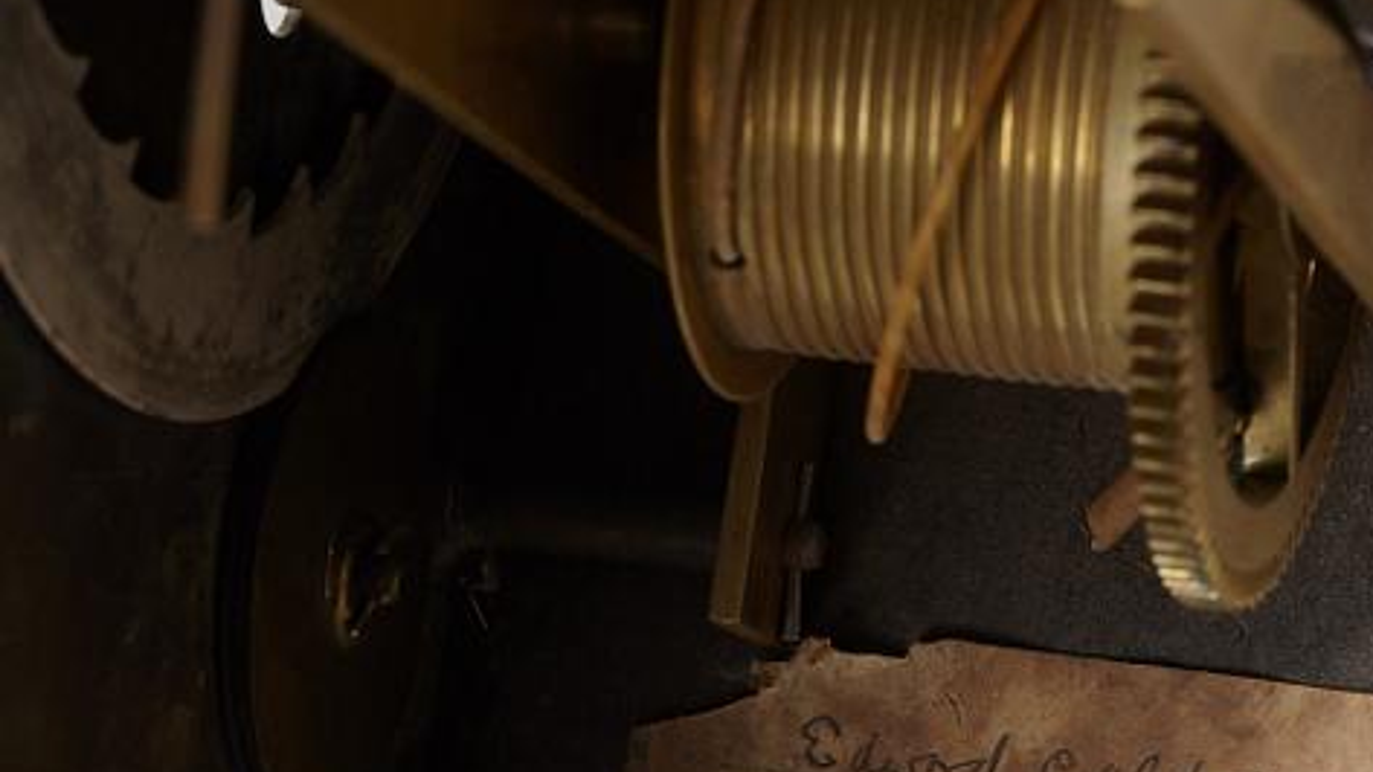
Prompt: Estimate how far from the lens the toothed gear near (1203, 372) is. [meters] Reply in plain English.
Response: The camera is separated from the toothed gear near (1203, 372) by 0.428 meters.

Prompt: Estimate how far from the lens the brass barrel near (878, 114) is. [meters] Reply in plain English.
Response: The camera is separated from the brass barrel near (878, 114) by 0.425 meters.

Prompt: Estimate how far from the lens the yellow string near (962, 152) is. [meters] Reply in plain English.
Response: The camera is separated from the yellow string near (962, 152) by 0.420 meters.

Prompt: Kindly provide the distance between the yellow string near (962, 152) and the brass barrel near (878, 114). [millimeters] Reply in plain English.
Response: From the yellow string near (962, 152) to the brass barrel near (878, 114) it is 11 millimeters.

